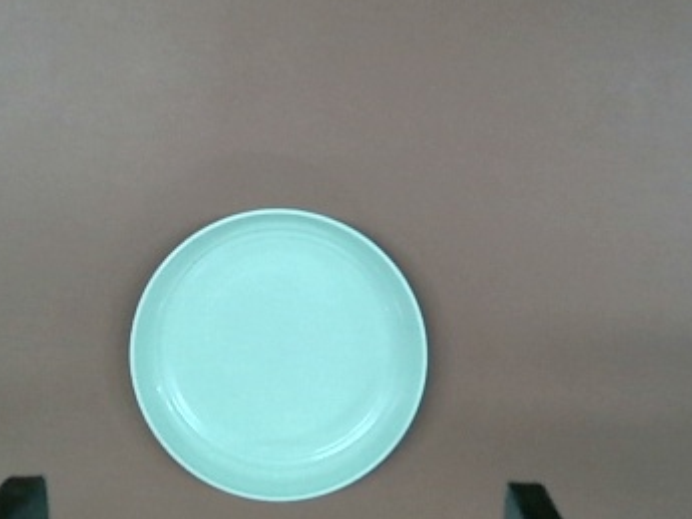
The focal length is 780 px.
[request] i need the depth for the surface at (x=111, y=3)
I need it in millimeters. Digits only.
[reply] 521
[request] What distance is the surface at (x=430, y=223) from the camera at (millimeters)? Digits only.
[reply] 539
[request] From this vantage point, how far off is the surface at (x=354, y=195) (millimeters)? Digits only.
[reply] 536
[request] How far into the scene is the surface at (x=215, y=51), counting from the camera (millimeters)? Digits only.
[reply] 525
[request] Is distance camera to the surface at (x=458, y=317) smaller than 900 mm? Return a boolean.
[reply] true
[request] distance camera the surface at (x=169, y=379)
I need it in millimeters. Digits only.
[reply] 540
